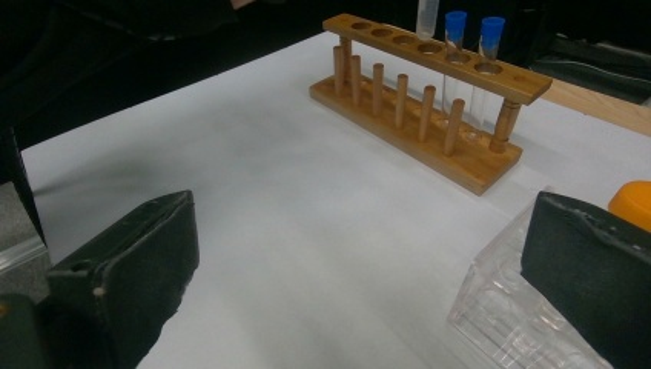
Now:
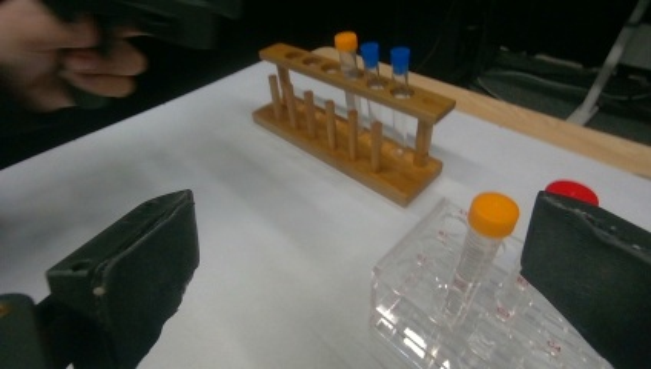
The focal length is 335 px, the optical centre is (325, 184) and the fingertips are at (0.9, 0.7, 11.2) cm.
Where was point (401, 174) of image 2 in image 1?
[476, 159]
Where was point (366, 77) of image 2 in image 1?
[445, 51]
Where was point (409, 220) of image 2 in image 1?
[486, 210]
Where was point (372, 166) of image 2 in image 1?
[445, 149]
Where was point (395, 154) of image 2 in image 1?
[467, 137]
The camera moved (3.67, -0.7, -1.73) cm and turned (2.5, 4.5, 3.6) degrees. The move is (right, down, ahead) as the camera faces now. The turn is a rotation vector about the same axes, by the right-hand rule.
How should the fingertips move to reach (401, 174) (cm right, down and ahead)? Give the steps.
In image 1: (476, 159)
Lens distortion: small
Without the rotation = (476, 159) rotated by (-2.5, -4.5, -3.6) degrees = (444, 166)
Disparity in x = 444 - 401 = 43 px
Pixels from centre = 444 - 325 = 119 px
Depth = (focal length * move right - pixels from centre * move ahead) / disparity = (335 * 3.67 - 119 * (-1.73)) / 43 = (1229.45 - (-205.87)) / 43 = 1435.32 / 43 = 33.4 cm
Right of the camera = (x - centre x) * depth / focal length = (401 - 325) * 33.4 / 335 = 7.6 cm
Down from the camera = (y - centre y) * depth / focal length = (174 - 184) * 33.4 / 335 = -1.0 cm
Offset = (right, down, depth) - fingertips = (7.6, -1.0, 33.4) - (0.9, 0.7, 11.2) = (6.7, -1.7, 22.2) cm
Between the fingers? no
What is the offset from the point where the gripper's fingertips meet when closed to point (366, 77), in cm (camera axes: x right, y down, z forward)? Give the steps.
In image 1: (445, 51)
Lens distortion: small
Without the rotation = (445, 51) rotated by (-2.5, -4.5, -3.6) degrees = (407, 64)
Disparity in x = 407 - 366 = 41 px
Pixels from centre = 407 - 325 = 82 px
Depth = (focal length * move right - pixels from centre * move ahead) / disparity = (335 * 3.67 - 82 * (-1.73)) / 41 = (1229.45 - (-141.86)) / 41 = 1371.31 / 41 = 33.4 cm
Right of the camera = (x - centre x) * depth / focal length = (366 - 325) * 33.4 / 335 = 4.1 cm
Down from the camera = (y - centre y) * depth / focal length = (77 - 184) * 33.4 / 335 = -10.7 cm
Offset = (right, down, depth) - fingertips = (4.1, -10.7, 33.4) - (0.9, 0.7, 11.2) = (3.2, -11.4, 22.2) cm
Between the fingers? no
